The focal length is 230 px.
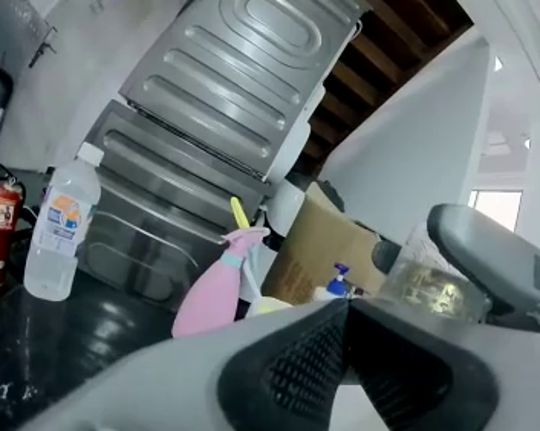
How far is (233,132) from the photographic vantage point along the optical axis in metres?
0.648

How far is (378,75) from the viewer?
1.482m

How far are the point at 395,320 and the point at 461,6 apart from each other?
212.5cm

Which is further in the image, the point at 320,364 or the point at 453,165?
the point at 453,165

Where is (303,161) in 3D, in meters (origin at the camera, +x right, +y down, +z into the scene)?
(0.359, -0.608, 2.529)

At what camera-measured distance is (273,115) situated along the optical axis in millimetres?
663

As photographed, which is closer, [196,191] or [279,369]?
[279,369]

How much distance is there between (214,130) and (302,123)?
11.33 inches

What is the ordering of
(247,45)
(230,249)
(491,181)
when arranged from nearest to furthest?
(230,249)
(247,45)
(491,181)

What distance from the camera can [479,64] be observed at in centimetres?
86.6

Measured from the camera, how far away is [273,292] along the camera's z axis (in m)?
0.842

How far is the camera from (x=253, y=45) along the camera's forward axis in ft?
2.013

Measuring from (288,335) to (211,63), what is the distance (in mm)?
731

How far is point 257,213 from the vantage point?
0.736 metres

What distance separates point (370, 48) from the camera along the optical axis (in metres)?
1.334

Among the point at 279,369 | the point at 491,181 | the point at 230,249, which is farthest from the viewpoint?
the point at 491,181

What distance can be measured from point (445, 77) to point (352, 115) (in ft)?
2.944

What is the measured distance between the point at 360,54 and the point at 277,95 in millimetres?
1244

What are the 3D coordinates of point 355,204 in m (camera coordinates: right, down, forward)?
(0.641, -0.081, 1.664)

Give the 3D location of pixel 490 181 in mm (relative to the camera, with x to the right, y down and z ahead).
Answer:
(2508, -350, 1839)

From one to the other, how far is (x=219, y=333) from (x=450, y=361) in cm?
7.1

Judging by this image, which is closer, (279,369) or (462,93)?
(279,369)

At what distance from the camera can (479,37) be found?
0.882m
